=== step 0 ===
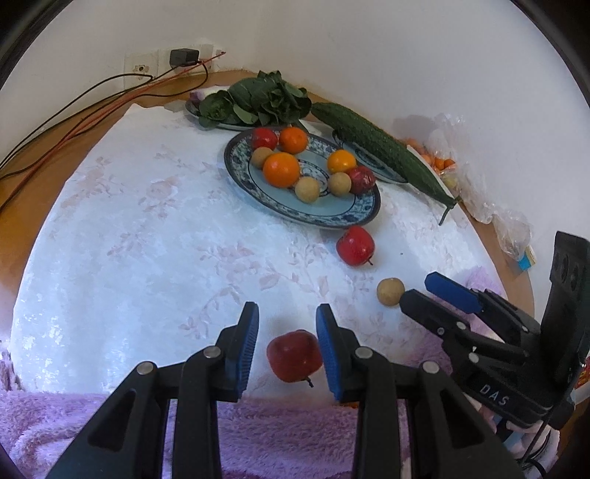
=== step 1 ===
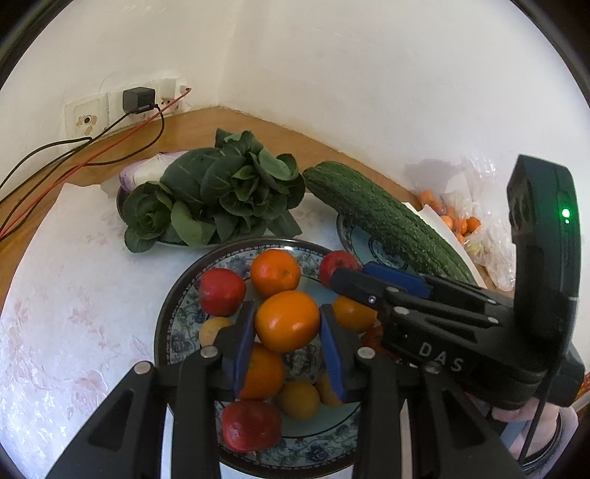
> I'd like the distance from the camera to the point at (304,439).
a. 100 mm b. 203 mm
a
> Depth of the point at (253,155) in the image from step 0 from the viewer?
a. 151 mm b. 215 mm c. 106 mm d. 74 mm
b
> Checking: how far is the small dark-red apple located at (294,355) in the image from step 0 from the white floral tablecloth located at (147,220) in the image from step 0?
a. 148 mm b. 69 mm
a
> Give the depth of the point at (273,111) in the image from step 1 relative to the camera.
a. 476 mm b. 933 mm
a
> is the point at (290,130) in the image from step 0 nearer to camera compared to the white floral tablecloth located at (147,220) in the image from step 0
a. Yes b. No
b
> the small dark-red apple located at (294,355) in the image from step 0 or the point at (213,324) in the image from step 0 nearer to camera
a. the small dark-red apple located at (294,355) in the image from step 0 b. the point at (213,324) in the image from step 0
a
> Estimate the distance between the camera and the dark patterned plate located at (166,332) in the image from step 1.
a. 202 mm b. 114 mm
b
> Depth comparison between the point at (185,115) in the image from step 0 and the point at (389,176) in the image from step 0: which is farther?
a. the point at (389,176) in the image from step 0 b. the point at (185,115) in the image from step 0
a
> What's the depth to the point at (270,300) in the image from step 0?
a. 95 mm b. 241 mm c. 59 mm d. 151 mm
d
